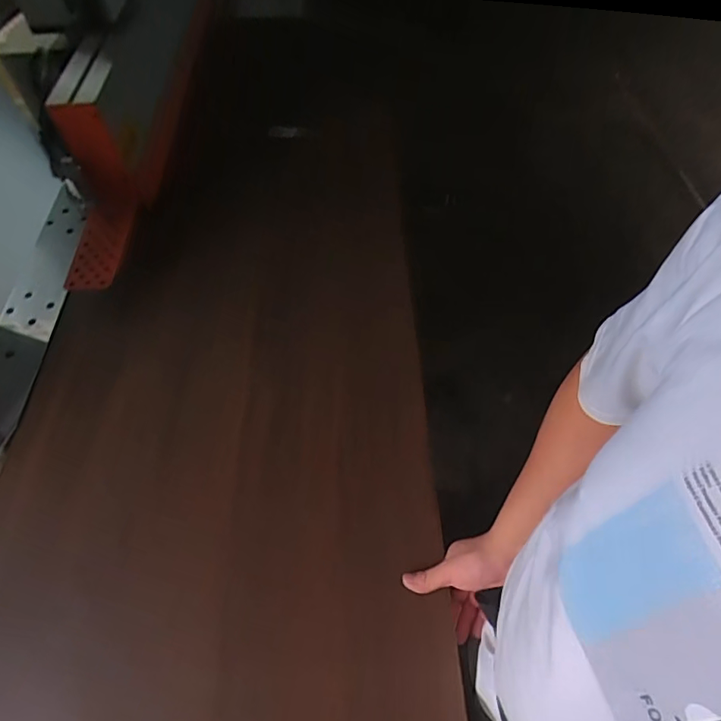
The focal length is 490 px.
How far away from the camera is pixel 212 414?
2.671 feet

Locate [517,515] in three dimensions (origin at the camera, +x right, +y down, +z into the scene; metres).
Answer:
(0.169, 0.166, 0.527)

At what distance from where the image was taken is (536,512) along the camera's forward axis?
1.696ft

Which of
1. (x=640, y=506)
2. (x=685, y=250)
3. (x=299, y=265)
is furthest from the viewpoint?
(x=299, y=265)

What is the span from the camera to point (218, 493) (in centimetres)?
77.5

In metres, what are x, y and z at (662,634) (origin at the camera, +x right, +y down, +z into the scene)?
(0.144, 0.130, 0.234)

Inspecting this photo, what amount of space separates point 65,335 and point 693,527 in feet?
2.820

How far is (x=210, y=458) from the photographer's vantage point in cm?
80.0

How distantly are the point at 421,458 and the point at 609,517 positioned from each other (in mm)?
397

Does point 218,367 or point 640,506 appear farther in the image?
point 218,367

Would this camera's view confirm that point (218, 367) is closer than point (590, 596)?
No

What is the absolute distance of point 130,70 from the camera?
95.7cm

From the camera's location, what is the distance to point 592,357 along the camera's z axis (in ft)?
1.464

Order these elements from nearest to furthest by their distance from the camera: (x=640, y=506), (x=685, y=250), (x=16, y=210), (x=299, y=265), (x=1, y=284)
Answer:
(x=640, y=506)
(x=685, y=250)
(x=299, y=265)
(x=16, y=210)
(x=1, y=284)

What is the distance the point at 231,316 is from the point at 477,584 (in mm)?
550

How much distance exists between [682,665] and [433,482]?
0.442 m

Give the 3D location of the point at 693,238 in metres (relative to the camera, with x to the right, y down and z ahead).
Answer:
(0.196, -0.072, 0.290)

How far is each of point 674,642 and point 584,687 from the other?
0.078 m

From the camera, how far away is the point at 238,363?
835mm

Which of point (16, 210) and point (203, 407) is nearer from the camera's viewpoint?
point (203, 407)

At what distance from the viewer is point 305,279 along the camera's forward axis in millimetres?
772

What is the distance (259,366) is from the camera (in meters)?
0.837

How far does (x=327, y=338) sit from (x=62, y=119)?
0.518 m
